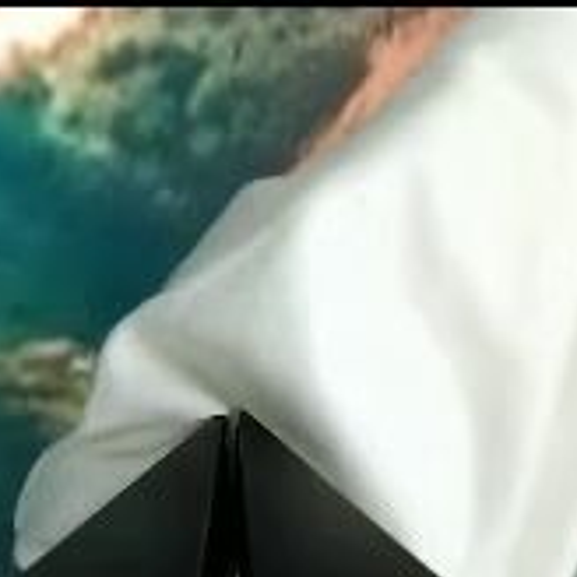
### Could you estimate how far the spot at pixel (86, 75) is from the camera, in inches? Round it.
7

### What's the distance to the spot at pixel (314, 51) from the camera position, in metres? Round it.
0.21

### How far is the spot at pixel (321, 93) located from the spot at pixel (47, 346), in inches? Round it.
4

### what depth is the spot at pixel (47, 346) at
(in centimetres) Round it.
19

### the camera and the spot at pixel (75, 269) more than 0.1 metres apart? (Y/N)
Y

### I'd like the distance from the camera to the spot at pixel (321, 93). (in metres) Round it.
0.21

